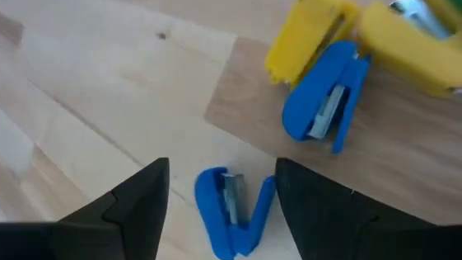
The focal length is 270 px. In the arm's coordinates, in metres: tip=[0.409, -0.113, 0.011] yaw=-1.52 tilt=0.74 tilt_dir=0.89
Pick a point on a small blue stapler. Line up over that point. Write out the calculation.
Small blue stapler: pixel (232, 210)
Where the gripper would land: (247, 166)
Error right in the picture ≈ -0.003 m
Error up in the picture ≈ -0.019 m
Picture right, in the arm's axes = (cos(yaw), sin(yaw)) = (cos(-1.52), sin(-1.52)) = (0.051, -0.999)
Picture up, in the arm's axes = (-sin(yaw), cos(yaw)) = (0.999, 0.051)
Move = error right · picture right + error up · picture up = -0.003 · (0.051, -0.999) + (-0.019) · (0.999, 0.051) = (-0.019, 0.002) m
Target = tip + move = (0.409, -0.113) + (-0.019, 0.002) = (0.390, -0.111) m
Distance to move = √((-0.019)² + 0.002²) = 0.019 m
Already lined up (within 0.02 m)? 0.019 < 0.02, so yes
